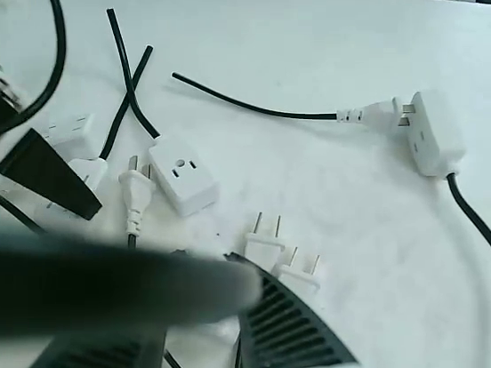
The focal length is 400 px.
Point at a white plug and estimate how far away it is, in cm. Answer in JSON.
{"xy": [188, 182], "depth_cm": 23.6}
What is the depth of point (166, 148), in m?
0.251
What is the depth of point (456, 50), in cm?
31.8
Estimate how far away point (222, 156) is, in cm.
26.9
